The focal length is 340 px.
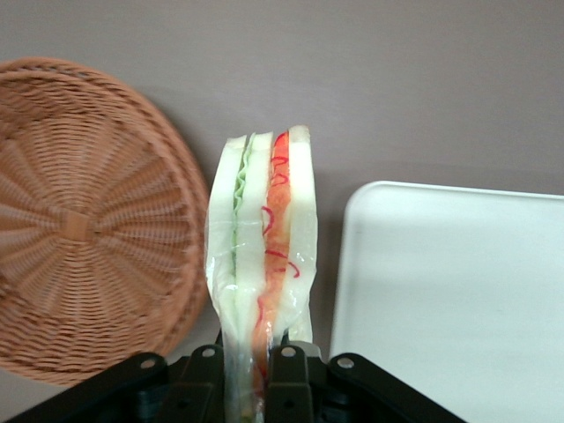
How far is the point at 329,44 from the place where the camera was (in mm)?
313

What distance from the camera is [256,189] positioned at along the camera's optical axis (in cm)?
16.5

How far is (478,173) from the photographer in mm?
320

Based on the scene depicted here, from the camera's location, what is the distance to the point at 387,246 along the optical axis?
33.3cm

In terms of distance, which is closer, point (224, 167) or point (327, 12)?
point (224, 167)

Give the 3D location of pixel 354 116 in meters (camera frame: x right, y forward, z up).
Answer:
(0.066, 0.321, 0.093)

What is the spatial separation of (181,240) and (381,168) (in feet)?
0.667

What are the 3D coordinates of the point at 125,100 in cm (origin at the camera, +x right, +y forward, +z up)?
(-12.7, 27.1, 9.3)

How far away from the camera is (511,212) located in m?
0.321

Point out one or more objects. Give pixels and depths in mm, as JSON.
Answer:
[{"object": "basket", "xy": [84, 221], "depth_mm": 335}, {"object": "tray", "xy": [459, 300], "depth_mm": 336}]

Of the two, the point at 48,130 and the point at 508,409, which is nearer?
the point at 48,130

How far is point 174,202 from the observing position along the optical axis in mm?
326

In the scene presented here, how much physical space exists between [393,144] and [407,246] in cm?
9.8

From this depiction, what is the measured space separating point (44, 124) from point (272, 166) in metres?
0.276

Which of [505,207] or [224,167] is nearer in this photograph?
[224,167]

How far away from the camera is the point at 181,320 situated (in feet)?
0.997

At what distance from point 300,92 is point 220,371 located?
0.272 meters

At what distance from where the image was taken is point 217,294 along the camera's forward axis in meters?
0.136
